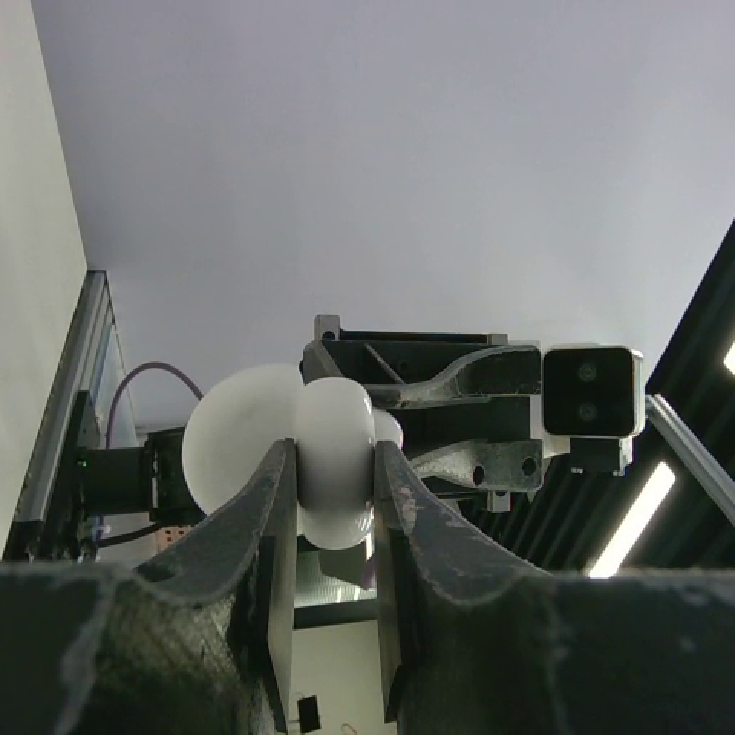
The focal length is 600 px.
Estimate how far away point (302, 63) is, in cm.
64.0
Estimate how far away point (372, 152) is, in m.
0.722
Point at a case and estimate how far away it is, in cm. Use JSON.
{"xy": [339, 437], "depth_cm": 13.8}
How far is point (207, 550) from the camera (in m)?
0.079
